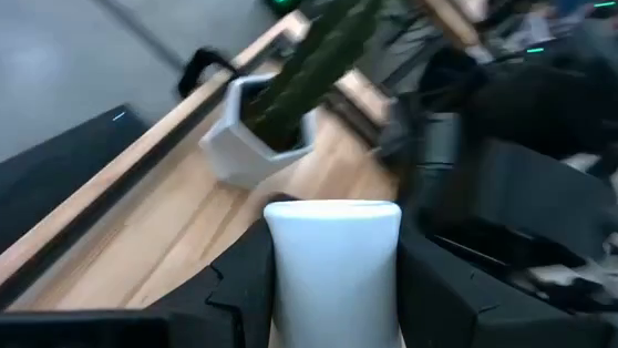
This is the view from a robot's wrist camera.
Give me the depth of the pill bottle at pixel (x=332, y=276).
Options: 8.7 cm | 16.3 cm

8.7 cm

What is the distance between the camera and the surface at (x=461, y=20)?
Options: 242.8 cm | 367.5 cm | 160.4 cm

160.4 cm

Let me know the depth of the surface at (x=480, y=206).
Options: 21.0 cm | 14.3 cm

14.3 cm

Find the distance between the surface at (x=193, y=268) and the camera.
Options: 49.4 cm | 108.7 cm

49.4 cm

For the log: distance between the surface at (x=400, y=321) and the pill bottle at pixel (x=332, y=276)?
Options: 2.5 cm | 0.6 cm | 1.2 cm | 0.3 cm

2.5 cm

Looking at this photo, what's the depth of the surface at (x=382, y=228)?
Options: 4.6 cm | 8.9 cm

8.9 cm

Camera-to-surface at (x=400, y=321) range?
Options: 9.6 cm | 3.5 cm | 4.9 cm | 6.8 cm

9.6 cm

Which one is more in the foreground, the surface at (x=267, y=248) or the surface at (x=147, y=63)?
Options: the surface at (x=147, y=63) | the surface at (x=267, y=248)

the surface at (x=267, y=248)

